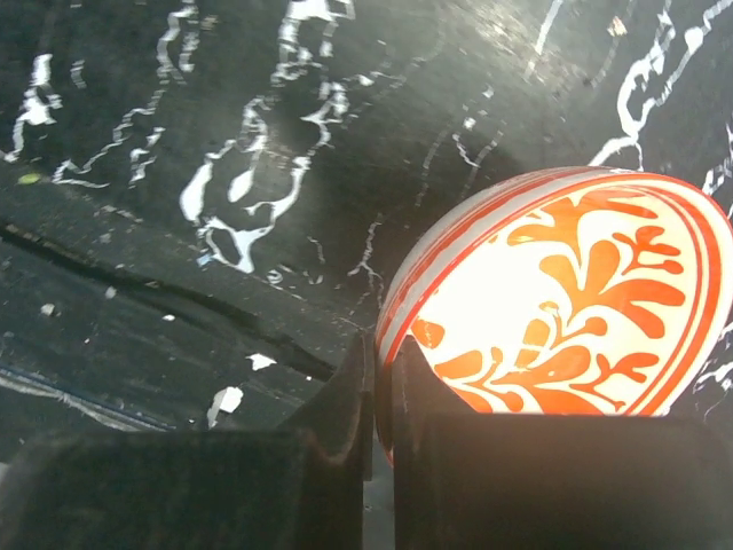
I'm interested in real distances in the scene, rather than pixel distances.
The point at x=693, y=72 lies at a distance from the point at x=367, y=303 of about 167 mm.
Of the two, the point at x=538, y=354 and the point at x=367, y=303, the farther is the point at x=367, y=303.
The distance of the point at x=538, y=354 from the point at x=493, y=203 is about 82 mm.
The camera is separated from the point at x=493, y=203 by 122 mm.
Of the point at x=378, y=292 and the point at x=233, y=53, the one farther from the camera is the point at x=378, y=292.
From the viewpoint of this photo, the point at x=693, y=72 is 193 mm away.
In the real scene, the point at x=233, y=53 and the point at x=615, y=61 are separated by 148 mm, point to point.
